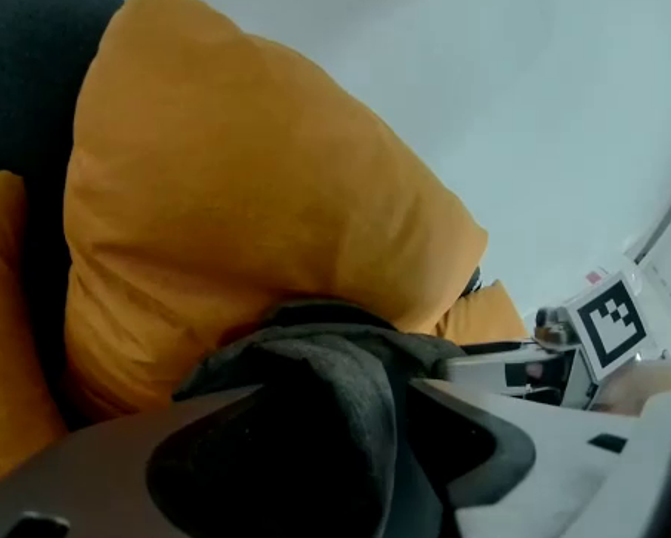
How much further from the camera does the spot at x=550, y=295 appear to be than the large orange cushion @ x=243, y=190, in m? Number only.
0.816

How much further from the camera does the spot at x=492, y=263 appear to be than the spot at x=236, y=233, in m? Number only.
0.446

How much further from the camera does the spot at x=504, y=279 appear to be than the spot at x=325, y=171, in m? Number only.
0.531

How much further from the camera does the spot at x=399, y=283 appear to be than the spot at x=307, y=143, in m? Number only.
0.100

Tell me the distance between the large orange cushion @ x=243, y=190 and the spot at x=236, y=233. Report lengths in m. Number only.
0.026

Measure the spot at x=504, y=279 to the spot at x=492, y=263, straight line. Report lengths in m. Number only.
0.164

